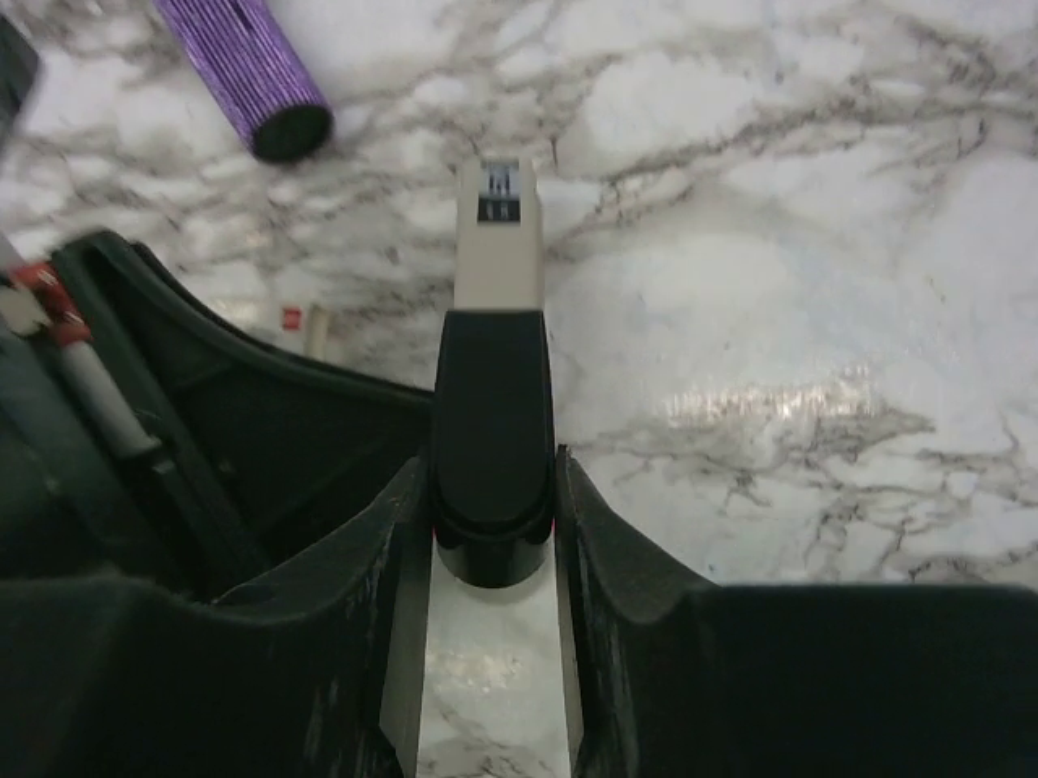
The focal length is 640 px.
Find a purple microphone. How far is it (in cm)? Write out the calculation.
Position in the image: (232, 39)
Endpoints: (210, 90), (287, 42)
Size in pixels = √((287 - 210)² + (90 - 42)²) = 91 px
True size ≈ 3.5 cm
Distance = focal length · true size / size in pixels = 640 · 3.5 / 91 = 24.6 cm
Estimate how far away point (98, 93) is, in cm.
28.5
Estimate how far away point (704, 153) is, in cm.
24.3
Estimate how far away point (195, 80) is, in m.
0.279
